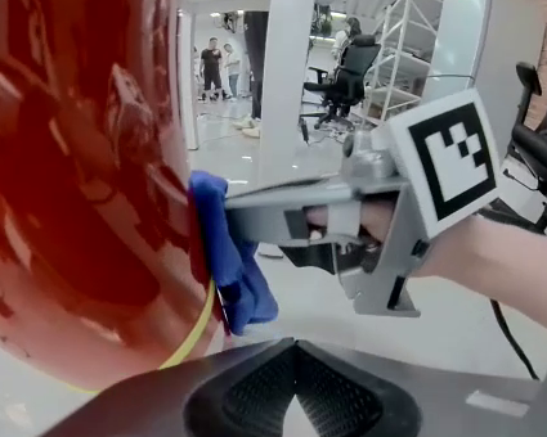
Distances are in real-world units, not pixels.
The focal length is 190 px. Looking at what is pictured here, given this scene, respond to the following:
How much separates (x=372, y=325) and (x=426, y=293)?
0.587ft

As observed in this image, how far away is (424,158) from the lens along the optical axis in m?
0.076

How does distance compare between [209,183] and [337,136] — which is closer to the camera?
[209,183]

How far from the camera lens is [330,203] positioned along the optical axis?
0.109 metres

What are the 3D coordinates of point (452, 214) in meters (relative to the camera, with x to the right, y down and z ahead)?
(0.093, -0.005, 0.079)

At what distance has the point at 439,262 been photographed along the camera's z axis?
115mm

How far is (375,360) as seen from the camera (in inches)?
2.52

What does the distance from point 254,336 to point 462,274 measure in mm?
281

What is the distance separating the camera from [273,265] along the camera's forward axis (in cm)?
39.2

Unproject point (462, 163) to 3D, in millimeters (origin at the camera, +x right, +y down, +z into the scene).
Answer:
(94, -31, 73)

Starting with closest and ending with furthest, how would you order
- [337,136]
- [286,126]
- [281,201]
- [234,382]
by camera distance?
[234,382] < [281,201] < [286,126] < [337,136]

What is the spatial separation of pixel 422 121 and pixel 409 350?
0.355 m

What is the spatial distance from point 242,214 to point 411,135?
10.5 cm

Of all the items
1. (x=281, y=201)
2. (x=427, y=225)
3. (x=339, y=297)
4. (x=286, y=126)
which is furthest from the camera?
(x=339, y=297)

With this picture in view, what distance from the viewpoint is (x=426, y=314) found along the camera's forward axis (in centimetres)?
29.3

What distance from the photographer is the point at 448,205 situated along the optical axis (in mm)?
78

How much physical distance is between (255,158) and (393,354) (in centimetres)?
92.5

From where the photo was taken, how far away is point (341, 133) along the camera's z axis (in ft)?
5.877

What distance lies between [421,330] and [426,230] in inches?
13.23

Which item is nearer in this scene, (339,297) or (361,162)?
(361,162)

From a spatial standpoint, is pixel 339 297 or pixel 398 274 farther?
pixel 339 297

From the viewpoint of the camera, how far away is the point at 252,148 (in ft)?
3.619

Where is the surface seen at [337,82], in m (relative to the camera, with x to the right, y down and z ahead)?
(0.594, -1.349, 1.683)
